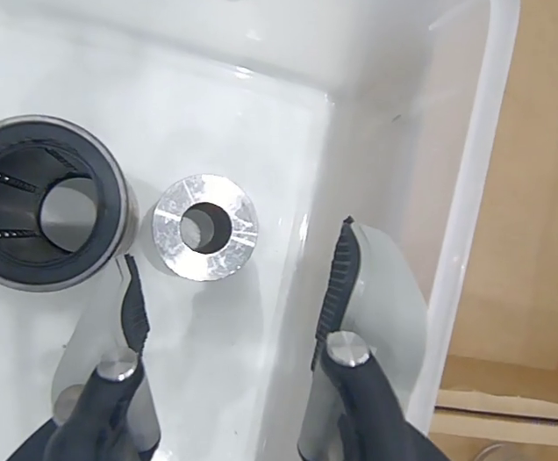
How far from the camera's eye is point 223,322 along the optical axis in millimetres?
202

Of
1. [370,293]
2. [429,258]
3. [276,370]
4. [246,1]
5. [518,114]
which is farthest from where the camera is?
[518,114]

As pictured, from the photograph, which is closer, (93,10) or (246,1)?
(246,1)

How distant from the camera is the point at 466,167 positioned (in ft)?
0.41

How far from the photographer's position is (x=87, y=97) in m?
0.19

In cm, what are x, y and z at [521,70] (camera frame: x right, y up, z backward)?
(13.5, 8.9, -24.3)

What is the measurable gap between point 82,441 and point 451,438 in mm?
223

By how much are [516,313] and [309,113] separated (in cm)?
16.3

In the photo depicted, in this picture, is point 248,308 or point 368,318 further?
point 248,308

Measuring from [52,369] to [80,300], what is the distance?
34 millimetres

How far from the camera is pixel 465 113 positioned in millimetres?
127

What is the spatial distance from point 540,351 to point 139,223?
0.24 metres

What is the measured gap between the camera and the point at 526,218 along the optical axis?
0.801 ft

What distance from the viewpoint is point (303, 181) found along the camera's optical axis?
0.695 feet

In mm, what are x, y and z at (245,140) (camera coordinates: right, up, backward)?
(-17, 43, -205)

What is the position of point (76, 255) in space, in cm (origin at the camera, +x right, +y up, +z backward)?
(-6.1, -0.7, -12.2)

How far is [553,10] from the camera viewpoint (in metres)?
0.25

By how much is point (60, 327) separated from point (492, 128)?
0.614ft

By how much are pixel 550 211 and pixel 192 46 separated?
217 mm

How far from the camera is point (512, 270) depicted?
242 mm

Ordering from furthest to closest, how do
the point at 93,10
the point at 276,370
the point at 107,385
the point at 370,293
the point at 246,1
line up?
the point at 276,370 > the point at 93,10 > the point at 246,1 > the point at 370,293 > the point at 107,385

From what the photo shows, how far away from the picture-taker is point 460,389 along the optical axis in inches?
6.30

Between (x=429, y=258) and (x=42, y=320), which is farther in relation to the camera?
(x=42, y=320)
